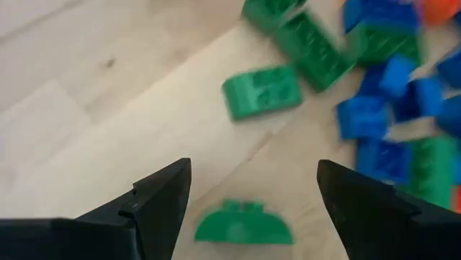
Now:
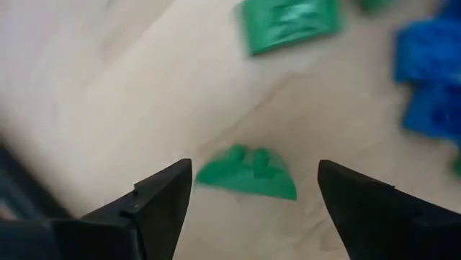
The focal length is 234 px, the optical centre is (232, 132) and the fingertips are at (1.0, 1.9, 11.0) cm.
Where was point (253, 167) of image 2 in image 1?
[249, 215]
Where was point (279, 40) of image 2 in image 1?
[261, 106]
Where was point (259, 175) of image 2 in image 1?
[256, 222]
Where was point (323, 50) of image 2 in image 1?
[290, 117]
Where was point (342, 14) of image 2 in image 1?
[302, 91]
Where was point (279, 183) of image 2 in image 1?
[275, 229]
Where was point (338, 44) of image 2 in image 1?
[300, 113]
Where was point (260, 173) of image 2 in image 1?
[256, 220]
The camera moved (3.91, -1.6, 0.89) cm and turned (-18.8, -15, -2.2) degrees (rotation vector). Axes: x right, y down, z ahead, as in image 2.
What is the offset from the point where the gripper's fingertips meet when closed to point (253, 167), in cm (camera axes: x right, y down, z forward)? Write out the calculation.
Same point in image 1: (249, 215)
Lens distortion: small
Corrected for the turn = (249, 215) rotated by (18.8, 15, 2.2) degrees = (309, 138)
Shift in x = 309 - 253 = 56 px
Pixels from centre = 309 - 232 = 77 px
Depth = (focal length * move right - pixels from centre * move ahead) / shift = (234 * 3.91 - 77 * 0.89) / 56 = (914.94 - 68.53) / 56 = 846.41 / 56 = 15.1 cm
Right of the camera = (x - centre x) * depth / focal length = (253 - 232) * 15.1 / 234 = 1.4 cm
Down from the camera = (y - centre y) * depth / focal length = (167 - 132) * 15.1 / 234 = 2.3 cm
From the fingertips = (right, down, depth) - fingertips = (1.4, 2.3, 15.1) - (1.0, 1.9, 11.0) = (0.4, 0.4, 4.1) cm
Between the fingers? no
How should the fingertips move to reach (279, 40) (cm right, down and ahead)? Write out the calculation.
Same point in image 1: (261, 106)
Lens distortion: small
Corrected for the turn = (261, 106) rotated by (18.8, 15, 2.2) degrees = (337, 19)
Shift in x = 337 - 279 = 58 px
Pixels from centre = 337 - 232 = 105 px
Depth = (focal length * move right - pixels from centre * move ahead) / shift = (234 * 3.91 - 105 * 0.89) / 58 = (914.94 - 93.45) / 58 = 821.49 / 58 = 14.2 cm
Right of the camera = (x - centre x) * depth / focal length = (279 - 232) * 14.2 / 234 = 2.9 cm
Down from the camera = (y - centre y) * depth / focal length = (40 - 132) * 14.2 / 234 = -5.6 cm
From the fingertips = (right, down, depth) - fingertips = (2.9, -5.6, 14.2) - (1.0, 1.9, 11.0) = (1.9, -7.5, 3.2) cm
Between the fingers? no
